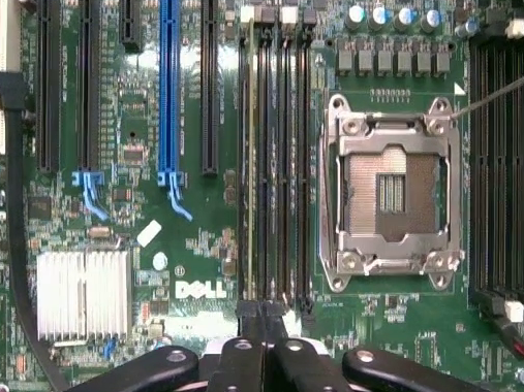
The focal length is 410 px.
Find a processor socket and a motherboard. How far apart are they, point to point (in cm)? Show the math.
Processor socket: pixel (391, 204), depth: about 21.5 cm
Motherboard: pixel (242, 136), depth: about 21.3 cm
Offset across the image: about 8.6 cm
Depth offset = 21.5 - 21.3 = 0.2 cm
Straight-line distance = sqrt(offset across the image^2 + depth offset^2) = sqrt(8.6^2 + 0.2^2) = 8.6 cm
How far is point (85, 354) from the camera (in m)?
0.21
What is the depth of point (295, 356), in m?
0.10
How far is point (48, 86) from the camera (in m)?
0.20
